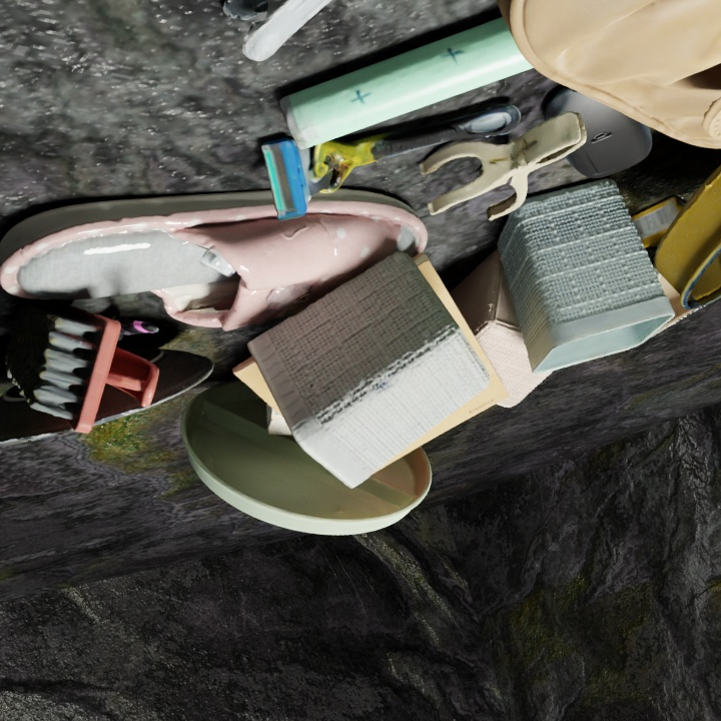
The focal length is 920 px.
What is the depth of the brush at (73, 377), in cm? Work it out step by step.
Edge pixels: (7, 369), (159, 369)
Actual span across the line of sight ~ 9.1 cm
Apparent span = 159 - 7 = 152 px
Depth = focal length * actual span / apparent span = 920 * 9.1 / 152 = 55.1 cm
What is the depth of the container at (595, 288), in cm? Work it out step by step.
Edge pixels: (556, 190), (608, 356)
Actual span across the line of sight ~ 12.6 cm
Apparent span = sqrt((608 - 556)**2 + (356 - 190)**2) = 174 px
Depth = focal length * actual span / apparent span = 920 * 12.6 / 174 = 66.6 cm
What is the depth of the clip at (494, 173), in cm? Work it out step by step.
Edge pixels: (421, 173), (586, 130)
Actual span across the line of sight ~ 9.8 cm
Apparent span = sqrt((586 - 421)**2 + (173 - 130)**2) = 171 px
Depth = focal length * actual span / apparent span = 920 * 9.8 / 171 = 52.7 cm
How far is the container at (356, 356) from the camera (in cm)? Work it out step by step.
Edge pixels: (287, 425), (461, 318)
Actual span across the line of sight ~ 12.8 cm
Apparent span = sqrt((461 - 287)**2 + (425 - 318)**2) = 204 px
Depth = focal length * actual span / apparent span = 920 * 12.8 / 204 = 57.7 cm
